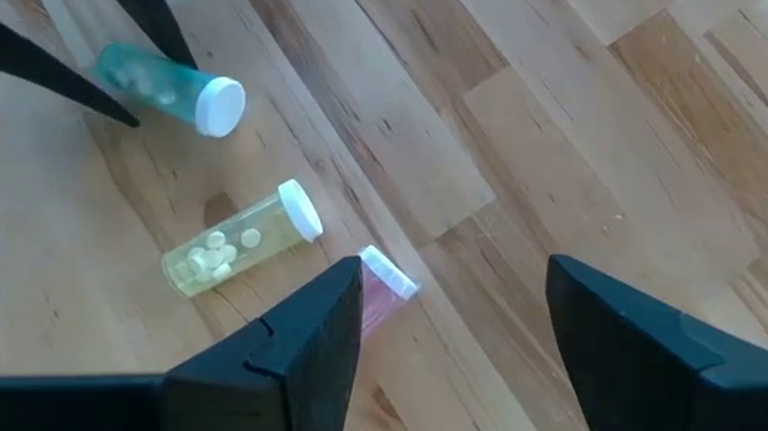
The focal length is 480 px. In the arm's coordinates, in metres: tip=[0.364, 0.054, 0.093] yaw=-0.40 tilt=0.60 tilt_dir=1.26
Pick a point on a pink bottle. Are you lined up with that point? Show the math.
Pink bottle: at (381, 292)
Spot straight below the gripper: (456, 290)
Offset right in the image ≈ -0.032 m
Offset up in the image ≈ -0.001 m
Image right, in the arm's axes = (cos(yaw), sin(yaw)) = (cos(-0.40), sin(-0.40)) = (0.921, -0.389)
Image up, in the arm's axes = (-sin(yaw), cos(yaw)) = (0.389, 0.921)
Move = offset right * image right + offset up * image up = -0.032 * (0.921, -0.389) + (-0.001) * (0.389, 0.921) = (-0.030, 0.012) m
Goal = tip + move = (0.364, 0.054) + (-0.030, 0.012) = (0.334, 0.066) m
Length of the move = sqrt((-0.030)^2 + 0.012^2) = 0.032 m
Lined up (within 0.02 m)? 0.032 >= 0.02, so no
